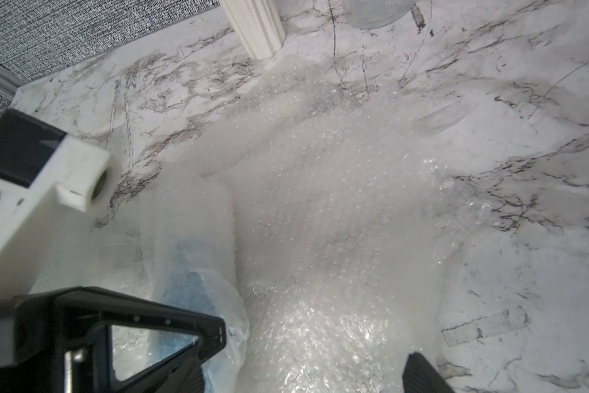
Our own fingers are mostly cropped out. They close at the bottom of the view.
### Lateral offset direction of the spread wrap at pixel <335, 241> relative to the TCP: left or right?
right

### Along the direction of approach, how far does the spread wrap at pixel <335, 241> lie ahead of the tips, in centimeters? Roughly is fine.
around 16 cm

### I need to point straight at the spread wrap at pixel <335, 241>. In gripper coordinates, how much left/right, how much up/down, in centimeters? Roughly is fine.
right by 4 cm; down by 4 cm

